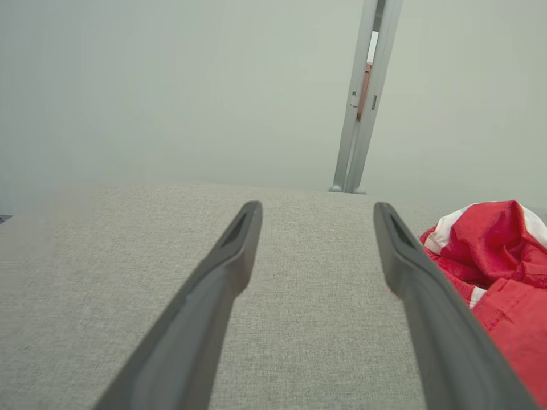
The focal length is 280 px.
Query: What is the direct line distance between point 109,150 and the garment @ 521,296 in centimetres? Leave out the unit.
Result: 89.1
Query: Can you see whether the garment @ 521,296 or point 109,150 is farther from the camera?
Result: point 109,150
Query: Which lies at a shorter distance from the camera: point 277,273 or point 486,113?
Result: point 277,273
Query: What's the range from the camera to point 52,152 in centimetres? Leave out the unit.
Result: 79.4
